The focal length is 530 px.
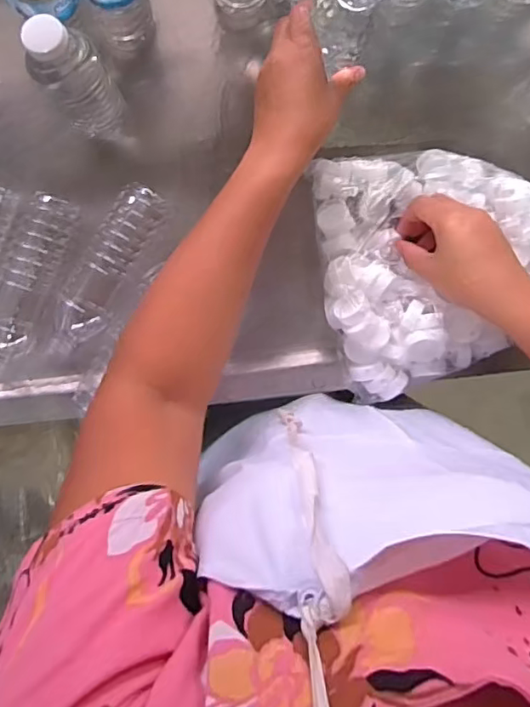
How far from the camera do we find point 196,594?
0.27 m

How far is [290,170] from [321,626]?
0.28 meters

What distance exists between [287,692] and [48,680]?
0.09 meters

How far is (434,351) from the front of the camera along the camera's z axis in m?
0.49

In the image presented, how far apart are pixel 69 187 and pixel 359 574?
42.9 cm

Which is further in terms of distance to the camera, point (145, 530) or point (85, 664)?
point (145, 530)

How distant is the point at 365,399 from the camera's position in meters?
0.52

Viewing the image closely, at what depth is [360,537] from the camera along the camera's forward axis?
0.29 metres

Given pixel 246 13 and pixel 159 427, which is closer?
pixel 159 427

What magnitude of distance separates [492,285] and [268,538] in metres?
0.27

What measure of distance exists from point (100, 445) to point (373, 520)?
161mm

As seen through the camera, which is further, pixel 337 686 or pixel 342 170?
pixel 342 170

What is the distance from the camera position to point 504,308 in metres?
0.43

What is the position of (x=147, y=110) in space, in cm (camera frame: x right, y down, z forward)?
(-13.2, -27.6, 54.0)

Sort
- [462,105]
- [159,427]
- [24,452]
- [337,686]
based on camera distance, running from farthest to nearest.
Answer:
[24,452]
[462,105]
[159,427]
[337,686]

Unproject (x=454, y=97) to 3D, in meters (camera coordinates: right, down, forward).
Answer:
(0.217, -0.295, 0.564)

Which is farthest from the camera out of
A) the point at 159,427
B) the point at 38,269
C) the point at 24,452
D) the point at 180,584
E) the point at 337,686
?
the point at 24,452

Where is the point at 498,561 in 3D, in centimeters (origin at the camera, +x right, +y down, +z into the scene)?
(10.3, 8.4, 28.3)

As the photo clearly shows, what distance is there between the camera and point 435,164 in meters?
0.50

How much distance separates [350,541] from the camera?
283mm

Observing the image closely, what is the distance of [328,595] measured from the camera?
0.25m

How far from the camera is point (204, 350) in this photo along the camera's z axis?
0.39 meters

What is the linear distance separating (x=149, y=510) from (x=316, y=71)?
0.33 metres
